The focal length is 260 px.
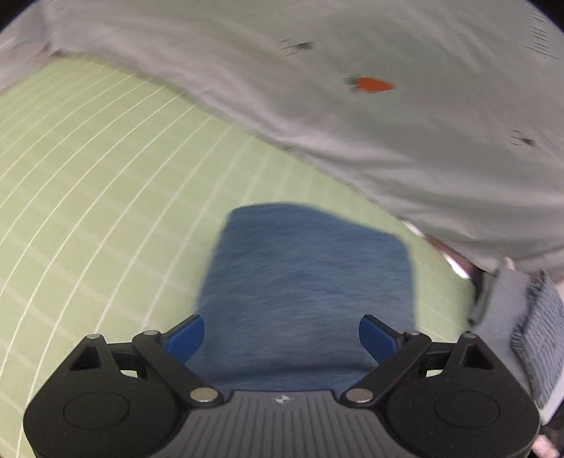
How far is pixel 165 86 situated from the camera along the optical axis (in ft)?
1.210

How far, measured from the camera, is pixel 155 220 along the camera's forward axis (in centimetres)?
25.6

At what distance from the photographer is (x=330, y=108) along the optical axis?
39.3 centimetres

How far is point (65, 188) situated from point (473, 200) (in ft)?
2.228

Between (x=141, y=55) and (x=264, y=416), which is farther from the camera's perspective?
(x=141, y=55)

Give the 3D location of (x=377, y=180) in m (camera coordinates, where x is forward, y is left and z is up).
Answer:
(0.472, -0.183, 0.141)

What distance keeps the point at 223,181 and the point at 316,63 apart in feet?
0.799

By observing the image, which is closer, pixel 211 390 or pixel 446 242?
pixel 211 390

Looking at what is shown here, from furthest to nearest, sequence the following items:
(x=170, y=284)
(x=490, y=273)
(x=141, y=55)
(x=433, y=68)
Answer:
(x=490, y=273) → (x=141, y=55) → (x=433, y=68) → (x=170, y=284)

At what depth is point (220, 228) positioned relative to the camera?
29.2 cm

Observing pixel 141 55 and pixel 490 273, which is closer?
pixel 141 55

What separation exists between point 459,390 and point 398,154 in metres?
0.464

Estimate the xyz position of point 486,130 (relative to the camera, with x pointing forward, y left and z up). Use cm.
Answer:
(31.2, -35.0, 21.1)

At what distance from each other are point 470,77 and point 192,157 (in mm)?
438

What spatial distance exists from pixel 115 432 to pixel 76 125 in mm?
397

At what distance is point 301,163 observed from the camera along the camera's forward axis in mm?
428

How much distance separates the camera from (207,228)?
0.931 feet

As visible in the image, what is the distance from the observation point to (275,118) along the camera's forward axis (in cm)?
41.8

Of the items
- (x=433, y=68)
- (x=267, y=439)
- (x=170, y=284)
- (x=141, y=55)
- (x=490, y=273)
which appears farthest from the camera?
(x=490, y=273)

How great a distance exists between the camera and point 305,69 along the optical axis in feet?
1.135

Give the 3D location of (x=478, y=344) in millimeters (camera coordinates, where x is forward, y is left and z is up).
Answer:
(75, -74, -35)

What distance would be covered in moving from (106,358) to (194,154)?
0.315 metres

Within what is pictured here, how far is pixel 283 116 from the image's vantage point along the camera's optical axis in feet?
1.371
